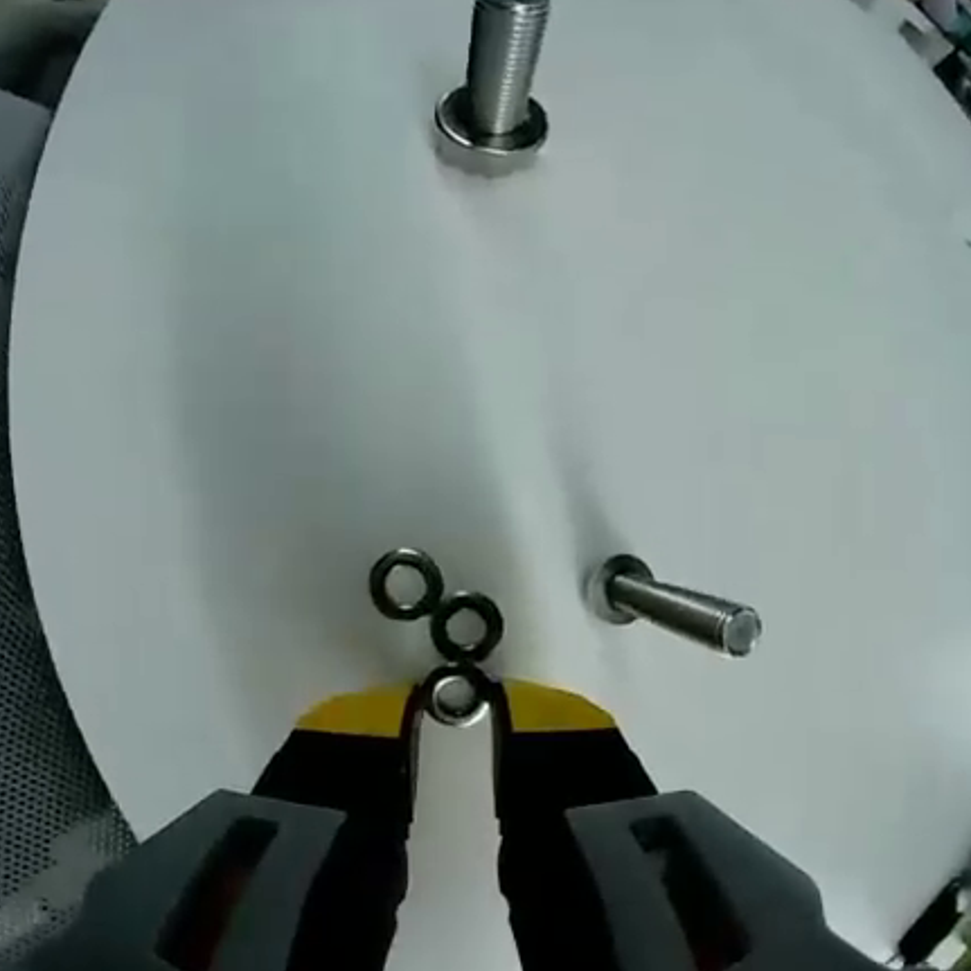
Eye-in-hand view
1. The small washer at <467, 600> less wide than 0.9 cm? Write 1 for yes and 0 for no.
0
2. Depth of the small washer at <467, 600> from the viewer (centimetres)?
12.4
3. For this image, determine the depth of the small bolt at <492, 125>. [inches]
4.5
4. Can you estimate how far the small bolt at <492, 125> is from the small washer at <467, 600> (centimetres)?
14.0
